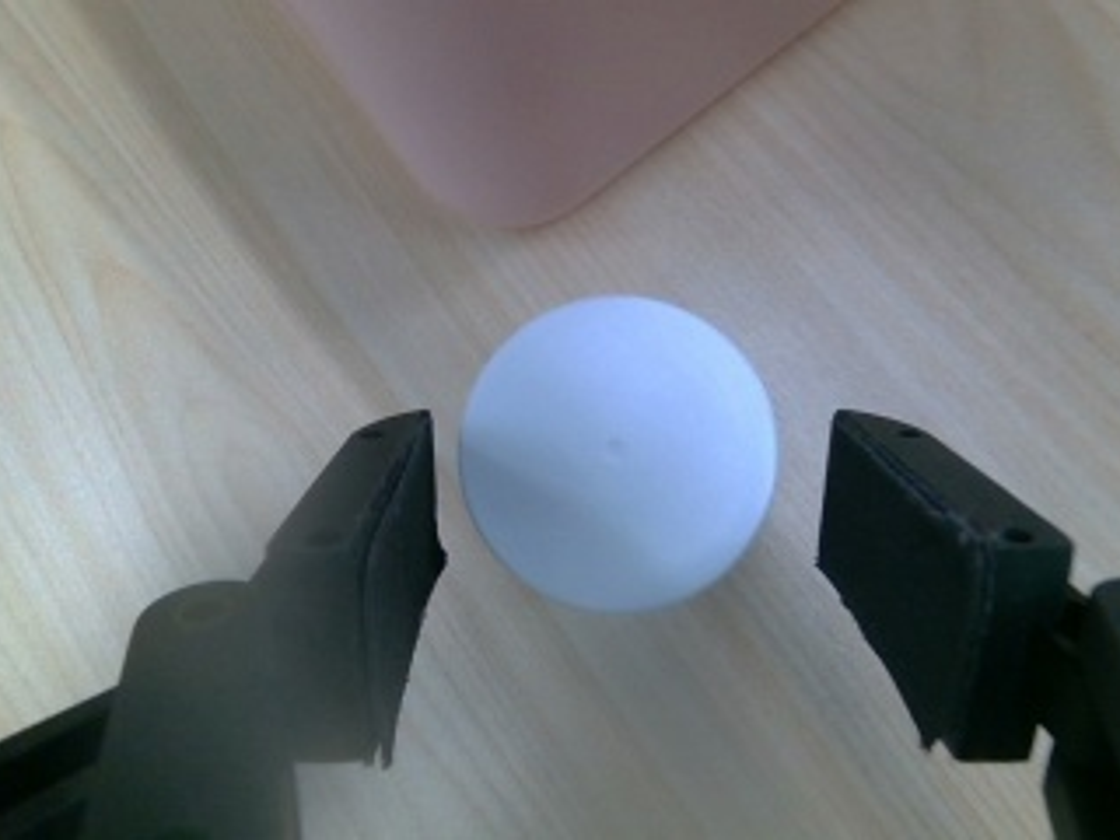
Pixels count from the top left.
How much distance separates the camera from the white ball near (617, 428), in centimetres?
9.6 cm

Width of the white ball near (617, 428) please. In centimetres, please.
4.0 cm

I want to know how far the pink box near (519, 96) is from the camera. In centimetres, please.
16.0 cm

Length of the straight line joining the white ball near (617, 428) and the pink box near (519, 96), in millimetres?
95 mm

